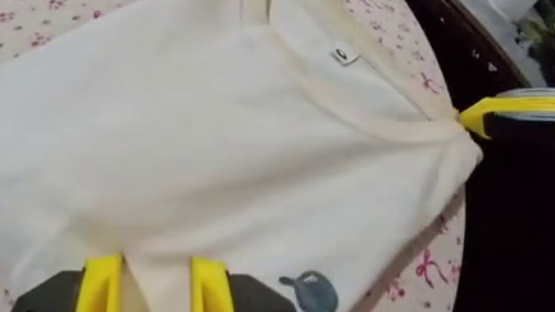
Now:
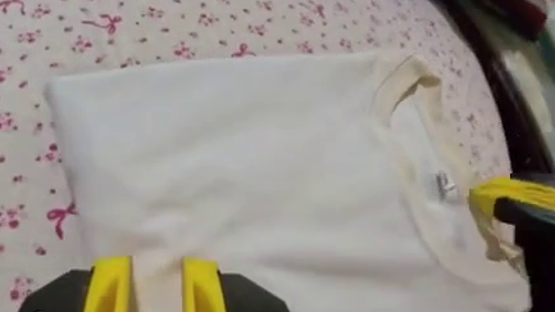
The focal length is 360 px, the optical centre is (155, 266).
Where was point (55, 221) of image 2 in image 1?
out of view
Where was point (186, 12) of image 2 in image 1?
[35, 4]
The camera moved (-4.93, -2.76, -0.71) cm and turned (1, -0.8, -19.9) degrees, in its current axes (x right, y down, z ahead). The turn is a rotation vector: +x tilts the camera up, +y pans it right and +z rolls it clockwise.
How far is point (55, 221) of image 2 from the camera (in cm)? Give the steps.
Match in image 1: out of view, so can't triangulate
Depth ≈ 22.9 cm
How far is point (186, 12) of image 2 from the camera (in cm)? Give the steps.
Match in image 1: (35, 4)
Lens distortion: too large to triangulate
Depth ≈ 29.2 cm
